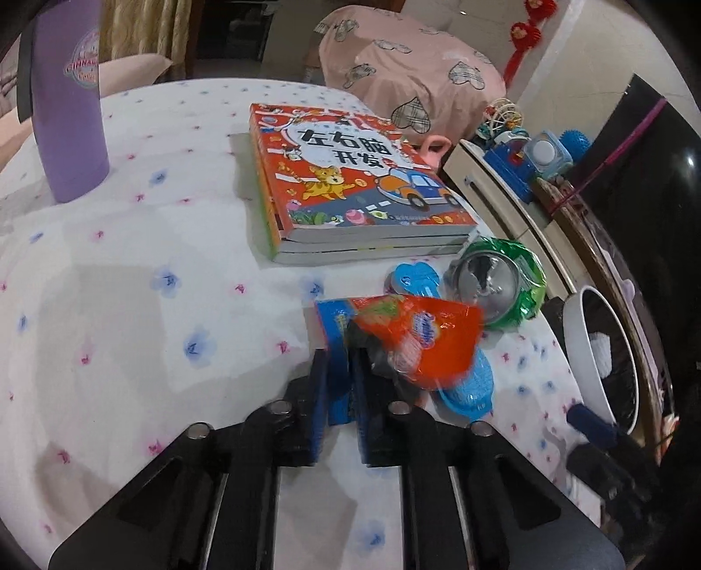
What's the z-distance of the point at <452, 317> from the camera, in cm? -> 11.1 cm.
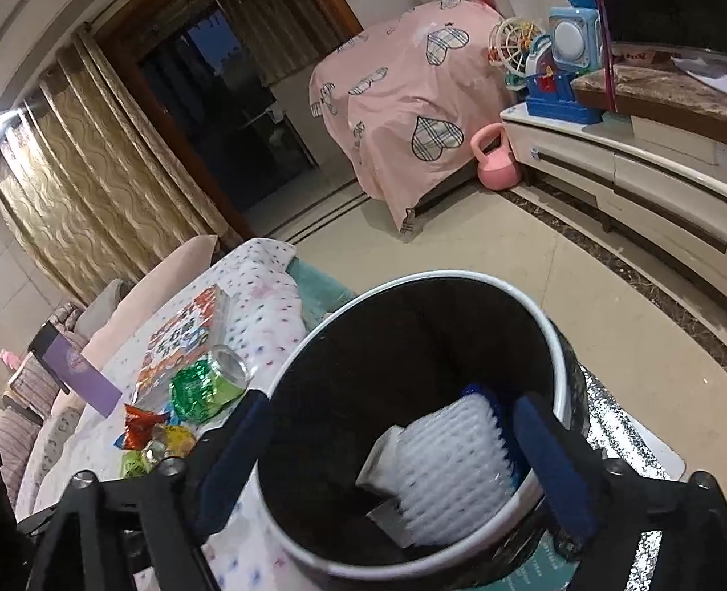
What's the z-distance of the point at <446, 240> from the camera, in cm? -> 122.4 cm.
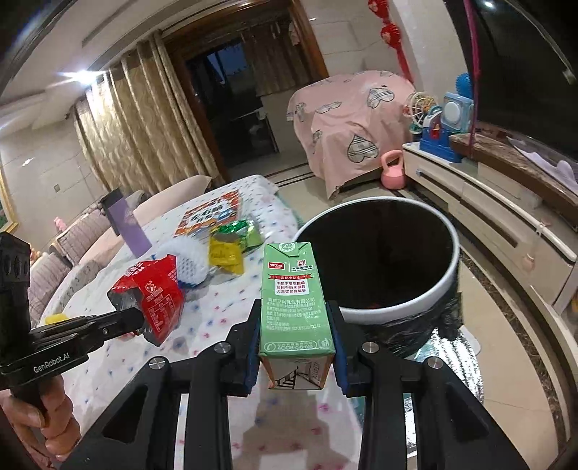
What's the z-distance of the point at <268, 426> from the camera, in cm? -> 13.4 cm.
